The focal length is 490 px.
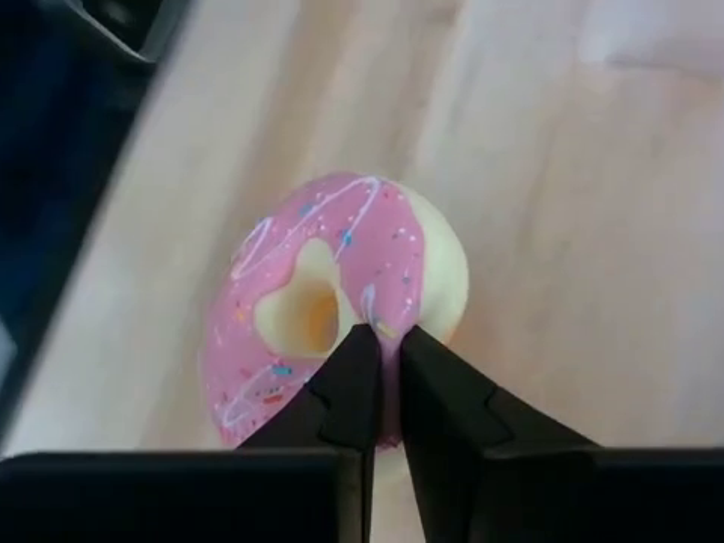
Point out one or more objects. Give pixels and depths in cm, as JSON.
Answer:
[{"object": "pink-frosted donut", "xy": [306, 287], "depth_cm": 12.7}]

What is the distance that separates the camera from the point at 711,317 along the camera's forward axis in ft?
0.465

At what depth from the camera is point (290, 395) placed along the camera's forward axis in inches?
4.62

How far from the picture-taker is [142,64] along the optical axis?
0.784 ft

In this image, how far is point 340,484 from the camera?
34 millimetres

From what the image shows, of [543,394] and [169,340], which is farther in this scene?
[169,340]

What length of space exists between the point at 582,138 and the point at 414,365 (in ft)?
0.394

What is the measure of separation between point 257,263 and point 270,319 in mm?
17

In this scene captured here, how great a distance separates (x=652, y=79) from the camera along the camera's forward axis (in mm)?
163

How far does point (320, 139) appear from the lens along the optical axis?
0.204 meters

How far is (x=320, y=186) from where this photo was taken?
0.439ft

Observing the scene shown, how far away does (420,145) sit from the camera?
188mm

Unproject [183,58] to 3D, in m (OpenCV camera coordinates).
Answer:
(-0.091, -0.108, 0.245)

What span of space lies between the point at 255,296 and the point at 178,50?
179 mm

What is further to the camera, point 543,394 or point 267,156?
point 267,156

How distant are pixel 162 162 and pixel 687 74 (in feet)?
0.704

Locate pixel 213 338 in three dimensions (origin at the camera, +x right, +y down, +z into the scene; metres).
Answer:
(-0.041, 0.018, 0.133)

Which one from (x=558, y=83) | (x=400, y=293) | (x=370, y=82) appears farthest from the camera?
(x=370, y=82)
